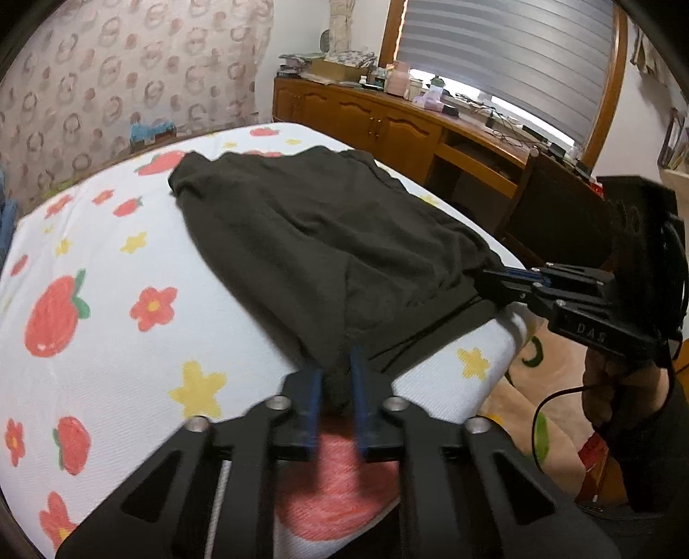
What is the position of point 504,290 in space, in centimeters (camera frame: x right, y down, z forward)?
(12.3, 0.0, 17.2)

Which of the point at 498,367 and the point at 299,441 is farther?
the point at 498,367

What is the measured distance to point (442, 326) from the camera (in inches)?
6.21

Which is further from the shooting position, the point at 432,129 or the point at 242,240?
the point at 432,129

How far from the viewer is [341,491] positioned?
9.2cm

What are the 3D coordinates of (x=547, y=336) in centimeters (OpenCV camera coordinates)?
(49.7, 11.1, 48.5)

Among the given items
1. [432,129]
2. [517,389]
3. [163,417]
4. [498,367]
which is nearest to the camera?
[163,417]

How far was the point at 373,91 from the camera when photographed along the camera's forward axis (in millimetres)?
1340

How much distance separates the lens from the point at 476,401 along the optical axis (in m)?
0.14

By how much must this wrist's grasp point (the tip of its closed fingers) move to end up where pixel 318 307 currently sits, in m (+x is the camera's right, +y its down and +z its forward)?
(-0.011, -0.026, 0.009)

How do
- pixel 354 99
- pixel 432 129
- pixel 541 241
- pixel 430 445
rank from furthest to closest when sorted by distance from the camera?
pixel 354 99, pixel 432 129, pixel 541 241, pixel 430 445

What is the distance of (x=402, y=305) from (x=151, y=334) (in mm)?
159

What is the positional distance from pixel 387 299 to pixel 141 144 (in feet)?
6.40

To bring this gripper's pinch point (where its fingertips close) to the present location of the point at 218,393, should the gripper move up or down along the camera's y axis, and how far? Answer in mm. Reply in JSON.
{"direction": "down", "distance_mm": 20}

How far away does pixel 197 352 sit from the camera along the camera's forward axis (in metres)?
0.14

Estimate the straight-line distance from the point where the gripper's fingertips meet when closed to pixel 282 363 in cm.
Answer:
3.3

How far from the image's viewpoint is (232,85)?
1.45 metres

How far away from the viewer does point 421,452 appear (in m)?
0.06

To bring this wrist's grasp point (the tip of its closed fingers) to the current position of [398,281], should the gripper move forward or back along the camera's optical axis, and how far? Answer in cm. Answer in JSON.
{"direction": "forward", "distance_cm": 4.0}

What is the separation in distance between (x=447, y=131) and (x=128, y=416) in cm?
139.3

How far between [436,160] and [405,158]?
169mm

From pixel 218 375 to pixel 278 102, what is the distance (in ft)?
7.62

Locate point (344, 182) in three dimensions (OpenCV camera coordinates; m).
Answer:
(0.006, -0.111, 0.260)

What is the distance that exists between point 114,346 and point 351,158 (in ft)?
1.04

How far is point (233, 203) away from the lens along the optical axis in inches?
7.52

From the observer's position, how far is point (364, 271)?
0.559 feet
